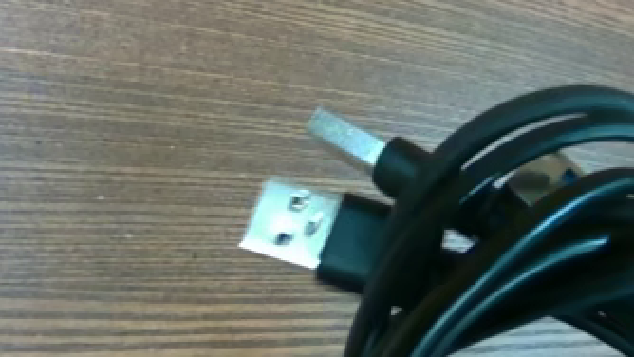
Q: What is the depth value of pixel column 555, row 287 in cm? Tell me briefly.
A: Somewhere near 8.5 cm.
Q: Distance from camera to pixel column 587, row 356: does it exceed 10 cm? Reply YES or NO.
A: YES.
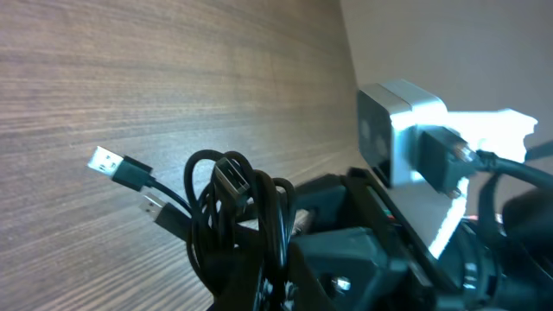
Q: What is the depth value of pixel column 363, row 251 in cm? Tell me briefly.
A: Somewhere near 12.1 cm.
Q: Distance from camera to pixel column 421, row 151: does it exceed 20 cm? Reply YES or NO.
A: NO.
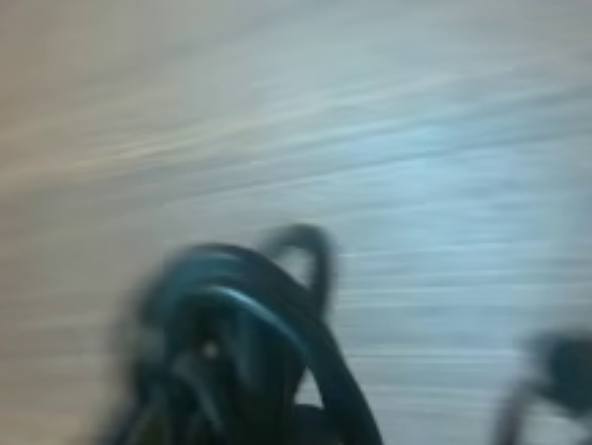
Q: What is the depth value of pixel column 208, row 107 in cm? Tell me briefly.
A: Somewhere near 38.7 cm.
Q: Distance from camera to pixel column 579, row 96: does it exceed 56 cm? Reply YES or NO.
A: NO.
